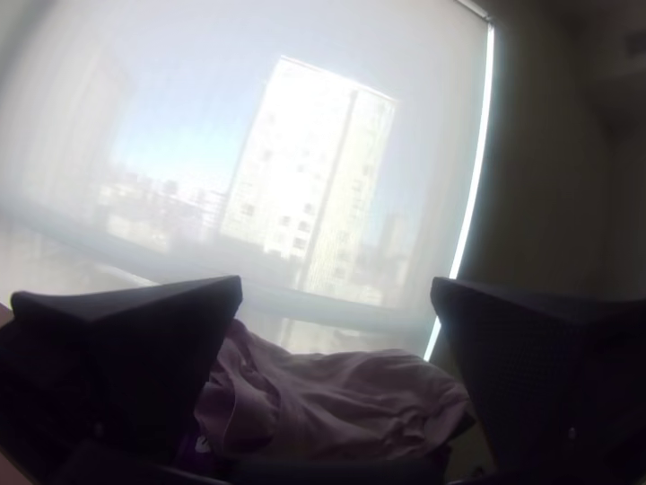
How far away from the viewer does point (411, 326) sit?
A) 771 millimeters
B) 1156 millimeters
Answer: A)
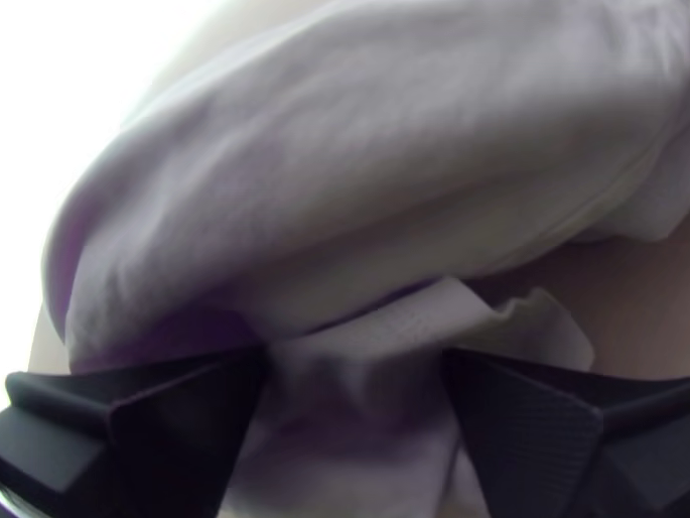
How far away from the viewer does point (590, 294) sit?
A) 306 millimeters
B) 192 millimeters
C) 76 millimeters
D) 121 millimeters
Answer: D)
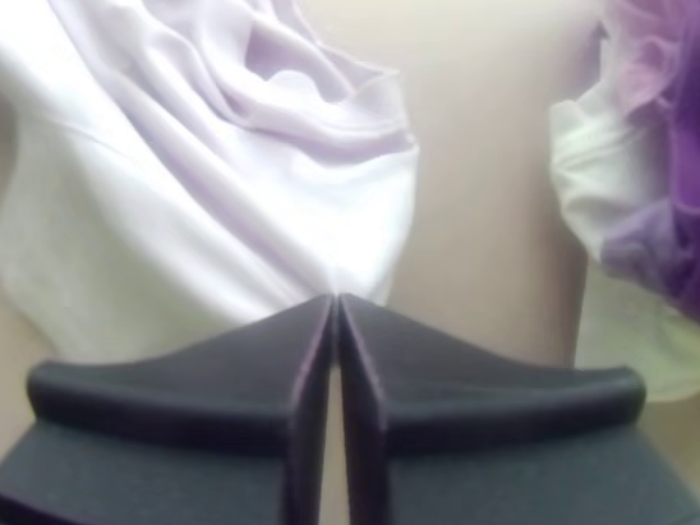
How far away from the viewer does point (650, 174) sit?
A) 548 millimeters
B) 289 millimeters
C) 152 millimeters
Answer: C)
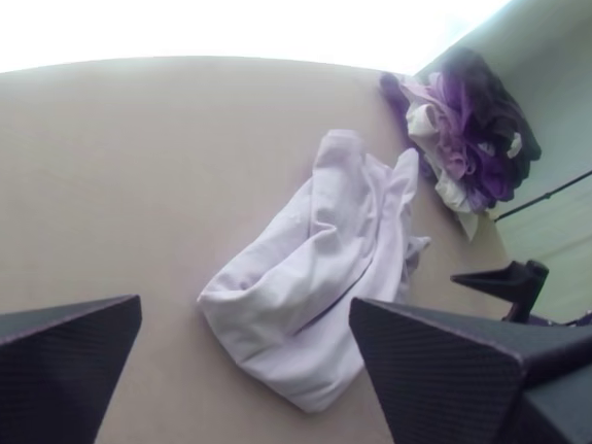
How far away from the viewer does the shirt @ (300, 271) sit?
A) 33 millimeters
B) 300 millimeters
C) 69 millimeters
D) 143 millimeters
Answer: B)
